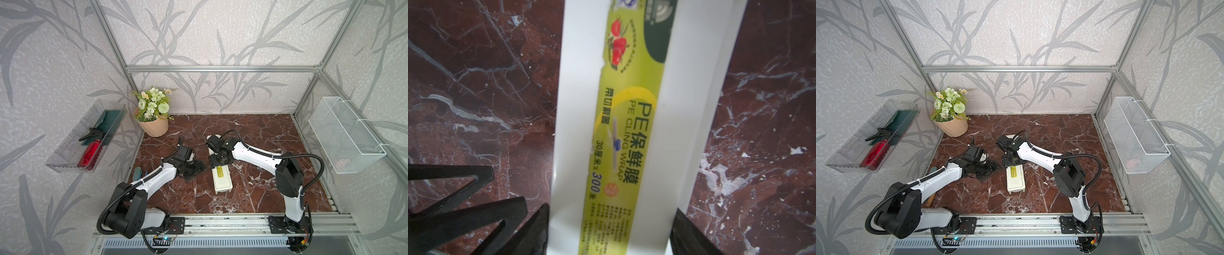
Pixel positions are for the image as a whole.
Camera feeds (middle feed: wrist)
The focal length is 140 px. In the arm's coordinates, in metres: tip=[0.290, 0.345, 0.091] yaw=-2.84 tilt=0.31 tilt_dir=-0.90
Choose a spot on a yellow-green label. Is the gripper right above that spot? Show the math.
Yellow-green label: pixel (628, 124)
Spot straight below the gripper: (608, 209)
Gap right in the image ≈ 0.011 m
Gap up in the image ≈ 0.055 m
Image right, in the arm's axes = (cos(yaw), sin(yaw)) = (cos(-2.84), sin(-2.84)) = (-0.955, -0.297)
Image up, in the arm's axes = (-sin(yaw), cos(yaw)) = (0.297, -0.955)
Move = gap right × image right + gap up × image up = 0.011 × (-0.955, -0.297) + 0.055 × (0.297, -0.955) = (0.006, -0.056) m
Goal = tip + move = (0.290, 0.345) + (0.006, -0.056) = (0.296, 0.289) m
Length of the move = √(0.006² + (-0.056)²) = 0.056 m
Lined up (within 0.02 m)? 0.056 ≥ 0.02, so no
